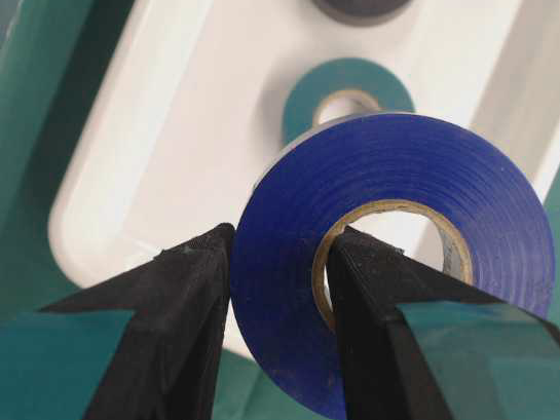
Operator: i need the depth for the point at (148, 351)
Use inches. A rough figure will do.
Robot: ~3 inches
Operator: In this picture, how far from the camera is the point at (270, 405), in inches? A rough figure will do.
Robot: ~15 inches
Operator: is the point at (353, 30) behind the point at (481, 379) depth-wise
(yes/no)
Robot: yes
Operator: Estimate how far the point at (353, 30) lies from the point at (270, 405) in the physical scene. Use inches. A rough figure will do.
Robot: ~8 inches
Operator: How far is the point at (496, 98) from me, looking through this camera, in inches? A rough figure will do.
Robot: ~14 inches
